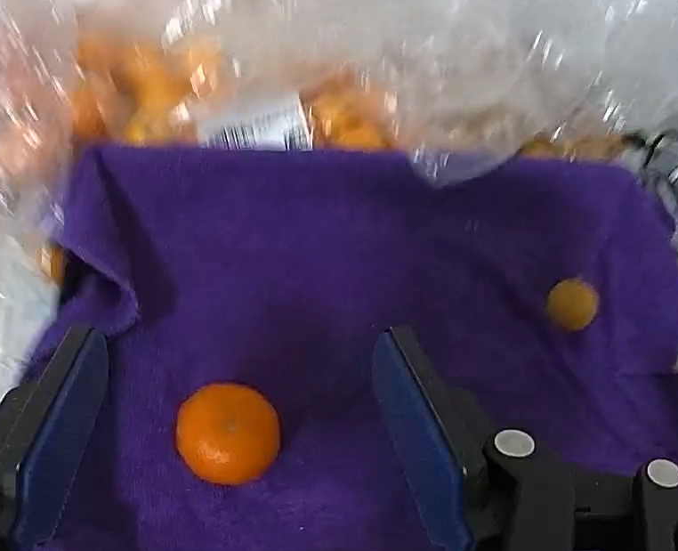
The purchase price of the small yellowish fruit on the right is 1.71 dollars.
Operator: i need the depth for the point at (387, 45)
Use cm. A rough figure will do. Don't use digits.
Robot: twenty-eight centimetres
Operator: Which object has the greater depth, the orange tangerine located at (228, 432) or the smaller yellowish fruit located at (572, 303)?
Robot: the smaller yellowish fruit
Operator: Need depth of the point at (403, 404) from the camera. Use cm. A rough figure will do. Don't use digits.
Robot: ten centimetres
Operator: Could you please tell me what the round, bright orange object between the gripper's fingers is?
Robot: It looks like a tangerine or a similar small citrus fruit.
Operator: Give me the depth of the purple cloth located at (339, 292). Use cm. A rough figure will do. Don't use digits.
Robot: twenty-six centimetres
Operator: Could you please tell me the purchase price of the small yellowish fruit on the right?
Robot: The purchase price of the small yellowish fruit is 1.71 dollars.
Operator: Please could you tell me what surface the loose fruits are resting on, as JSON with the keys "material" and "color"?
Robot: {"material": "cloth", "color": "purple"}
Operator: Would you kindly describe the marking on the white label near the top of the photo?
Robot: The label has a barcode made of dark vertical lines.
